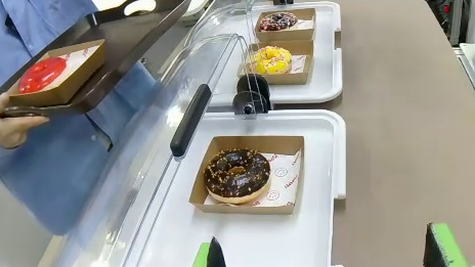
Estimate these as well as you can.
What width must the gripper clear to close on the glazed chocolate donut seen at (235, 176)? Answer in millimeters. Digits only.
=> 90
I'd like the distance from the camera to the glazed chocolate donut seen at (235, 176). Answer in millimeters. Digits only.
=> 498
